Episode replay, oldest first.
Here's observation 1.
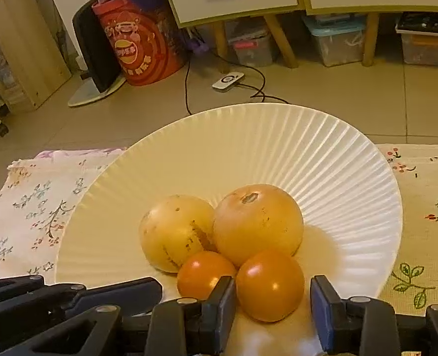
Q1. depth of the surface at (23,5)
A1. 1.440 meters.

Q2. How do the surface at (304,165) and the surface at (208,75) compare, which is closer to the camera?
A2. The surface at (304,165).

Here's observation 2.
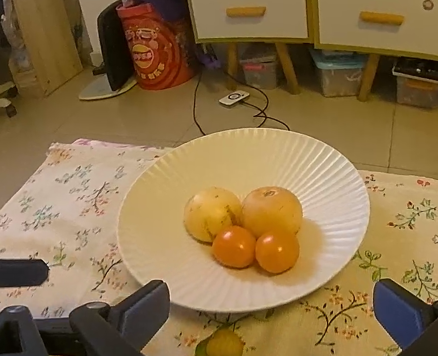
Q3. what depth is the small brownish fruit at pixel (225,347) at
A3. 0.231 meters.

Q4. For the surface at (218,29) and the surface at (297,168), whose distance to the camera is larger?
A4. The surface at (218,29).

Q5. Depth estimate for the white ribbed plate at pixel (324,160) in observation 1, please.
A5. 0.229 meters.

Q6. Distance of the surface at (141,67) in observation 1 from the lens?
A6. 1.267 meters.

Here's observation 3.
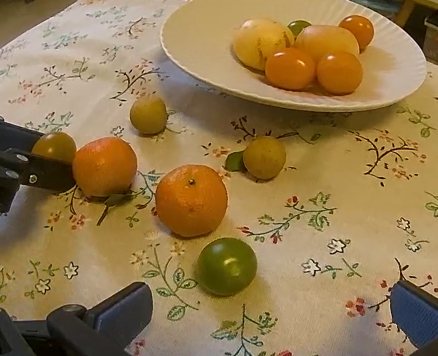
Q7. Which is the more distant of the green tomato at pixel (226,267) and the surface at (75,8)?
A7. The surface at (75,8).

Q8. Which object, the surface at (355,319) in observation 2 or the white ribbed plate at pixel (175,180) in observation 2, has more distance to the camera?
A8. The white ribbed plate at pixel (175,180) in observation 2.

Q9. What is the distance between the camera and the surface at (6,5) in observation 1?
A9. 1.354 meters.

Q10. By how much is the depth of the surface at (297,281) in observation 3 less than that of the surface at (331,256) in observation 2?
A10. 0.082 meters.

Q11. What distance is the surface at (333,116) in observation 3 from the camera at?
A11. 0.249 meters.

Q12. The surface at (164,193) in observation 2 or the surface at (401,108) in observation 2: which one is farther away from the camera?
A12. The surface at (401,108) in observation 2.

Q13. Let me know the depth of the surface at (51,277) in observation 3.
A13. 0.181 meters.

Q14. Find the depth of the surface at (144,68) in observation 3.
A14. 0.293 meters.

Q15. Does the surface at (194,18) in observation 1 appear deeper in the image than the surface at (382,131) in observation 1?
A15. Yep.

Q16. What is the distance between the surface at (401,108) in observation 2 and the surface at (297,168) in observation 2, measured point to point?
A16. 0.863 meters.

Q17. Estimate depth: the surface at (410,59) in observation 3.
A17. 0.260 meters.

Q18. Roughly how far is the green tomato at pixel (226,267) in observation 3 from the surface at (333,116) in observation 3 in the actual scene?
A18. 0.144 meters.

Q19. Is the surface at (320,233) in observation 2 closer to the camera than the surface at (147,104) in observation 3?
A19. Nope.

